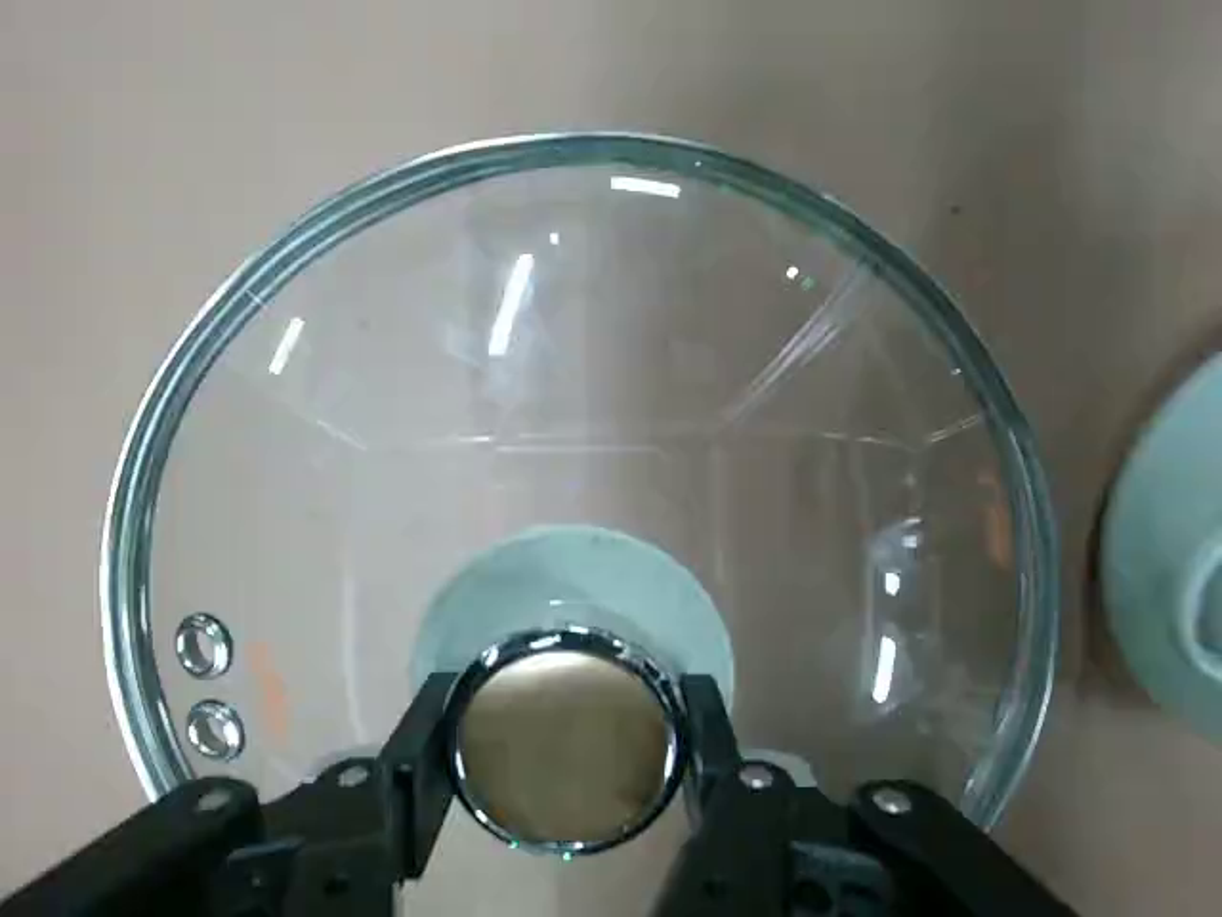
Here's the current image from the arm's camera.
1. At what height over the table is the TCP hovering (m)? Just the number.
0.243
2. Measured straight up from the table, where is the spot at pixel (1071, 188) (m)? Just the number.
0.000
